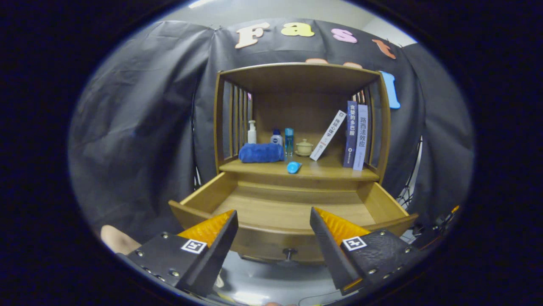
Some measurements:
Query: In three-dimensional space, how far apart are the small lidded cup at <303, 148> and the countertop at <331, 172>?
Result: 23.4 cm
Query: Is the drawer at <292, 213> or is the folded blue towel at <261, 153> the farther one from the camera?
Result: the folded blue towel
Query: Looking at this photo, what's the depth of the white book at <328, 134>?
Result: 51.3 cm
